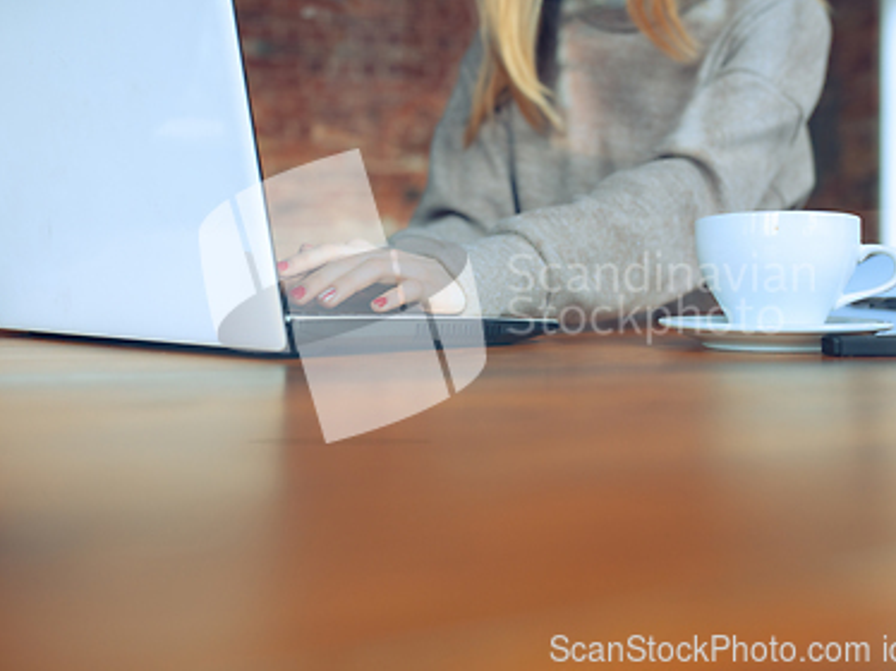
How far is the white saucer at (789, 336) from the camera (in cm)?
42.9
